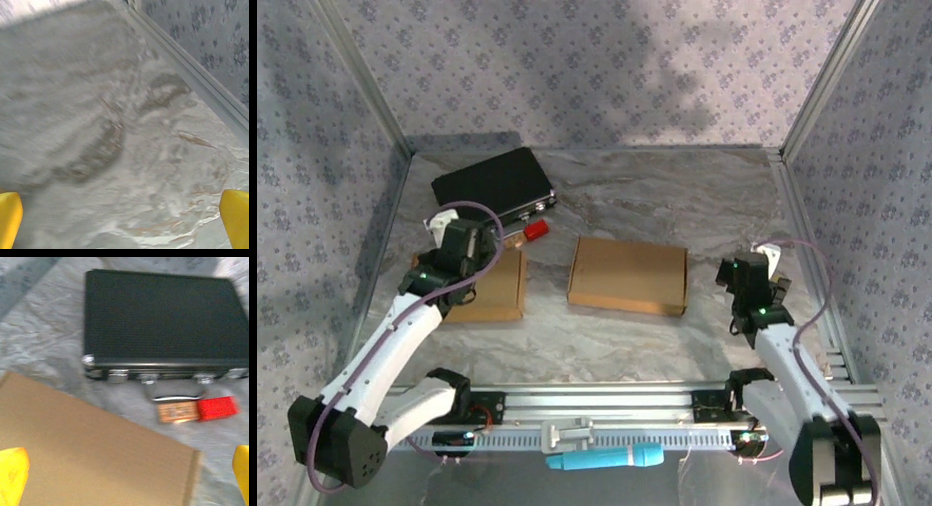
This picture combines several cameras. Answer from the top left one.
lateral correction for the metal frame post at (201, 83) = Right by 6in.
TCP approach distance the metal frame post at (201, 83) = 12in.
